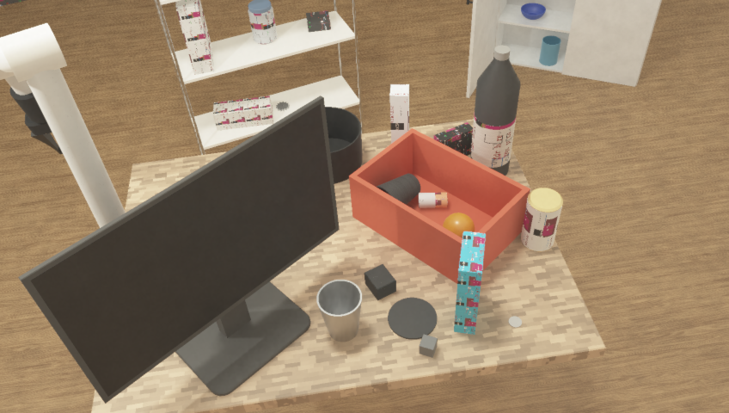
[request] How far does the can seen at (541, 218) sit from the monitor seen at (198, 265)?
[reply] It's about 0.64m.
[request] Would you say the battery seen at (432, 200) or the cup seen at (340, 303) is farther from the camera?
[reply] The battery is farther.
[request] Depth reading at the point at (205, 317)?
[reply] Looks like 1.10m.
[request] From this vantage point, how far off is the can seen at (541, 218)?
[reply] Maybe 1.24m.
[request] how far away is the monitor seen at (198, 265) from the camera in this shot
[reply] About 1.02m from the camera.
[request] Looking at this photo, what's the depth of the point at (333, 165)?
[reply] The depth is 1.44m.
